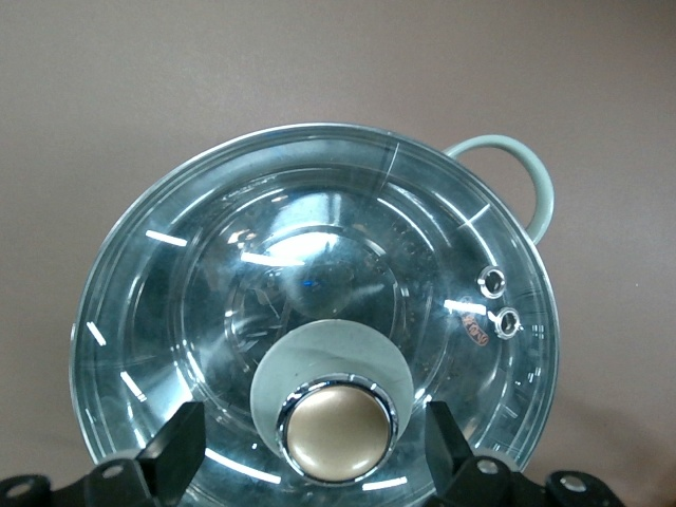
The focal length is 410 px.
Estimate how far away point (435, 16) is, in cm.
30.9
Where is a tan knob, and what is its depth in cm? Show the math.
Location: (339, 428)
Opposite edges: (310, 476), (363, 389)
Size in pixels = √((363 - 310)² + (476 - 389)²) = 102 px
True size ≈ 3.7 cm
Distance from the camera = focal length × true size / size in pixels = 410 × 3.7 / 102 = 14.9 cm
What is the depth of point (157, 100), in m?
0.299
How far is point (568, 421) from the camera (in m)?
0.387
